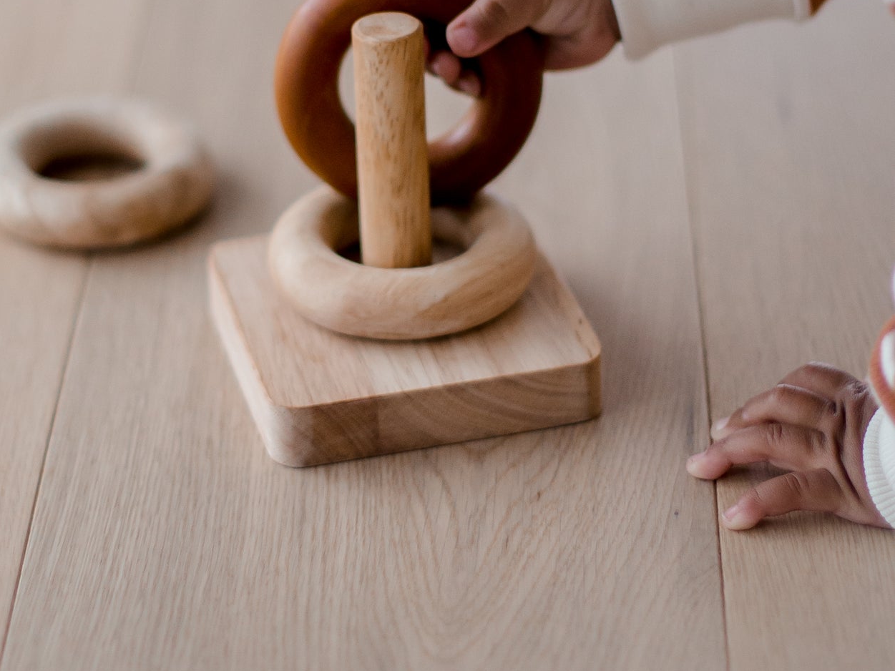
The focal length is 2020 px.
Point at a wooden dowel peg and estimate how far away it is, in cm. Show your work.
Position in the image: (393, 141)
Edge pixels: (386, 13), (397, 267)
Span in pixels = √((397 − 386)² + (267 − 13)²) = 254 px
Actual span ≈ 6.7 cm
Depth = focal length × actual span / span in pixels = 2020 × 6.7 / 254 = 53.3 cm
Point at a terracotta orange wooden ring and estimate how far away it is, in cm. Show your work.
Position in the image: (434, 11)
Edge pixels: (285, 33), (535, 116)
Span in pixels = √((535 − 285)² + (116 − 33)²) = 263 px
Actual span ≈ 7.2 cm
Depth = focal length × actual span / span in pixels = 2020 × 7.2 / 263 = 55.3 cm
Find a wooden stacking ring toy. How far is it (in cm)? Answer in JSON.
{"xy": [399, 295], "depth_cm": 53.3}
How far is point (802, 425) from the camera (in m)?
0.52
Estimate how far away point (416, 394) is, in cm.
52.6
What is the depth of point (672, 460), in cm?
53.1
